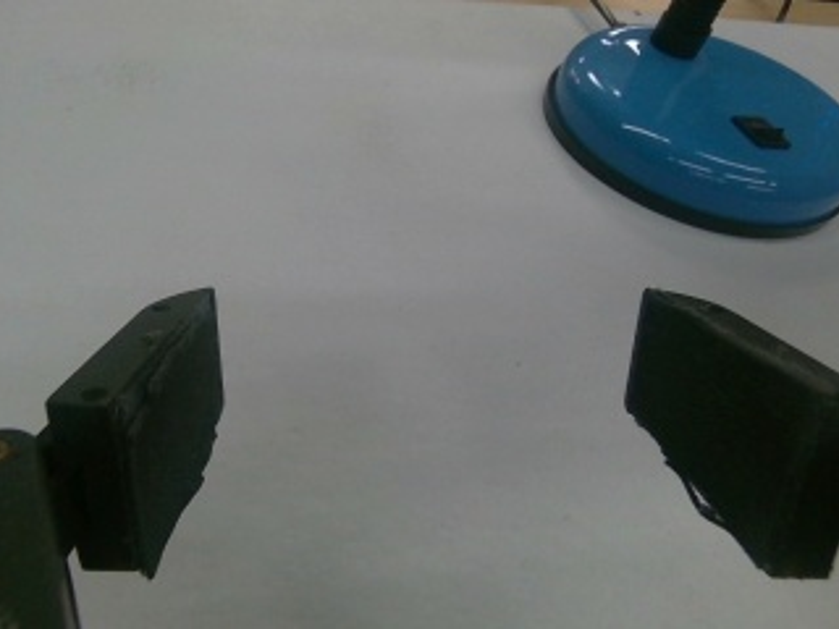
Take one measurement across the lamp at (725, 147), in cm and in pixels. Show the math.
Physical size ≈ 13.2 cm
Endpoints: (596, 34), (812, 224)
Apparent size = √((812 − 596)² + (224 − 34)²) = 288 px
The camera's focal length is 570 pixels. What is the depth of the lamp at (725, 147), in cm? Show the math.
Distance = focal length × physical size ÷ apparent size = 570 × 13.2 ÷ 288 = 26.1 cm
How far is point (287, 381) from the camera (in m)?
0.160
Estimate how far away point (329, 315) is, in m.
0.177
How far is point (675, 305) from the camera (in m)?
0.088
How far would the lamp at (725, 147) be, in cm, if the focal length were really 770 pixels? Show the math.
Distance = focal length × physical size ÷ apparent size = 770 × 13.2 ÷ 288 = 35.3 cm
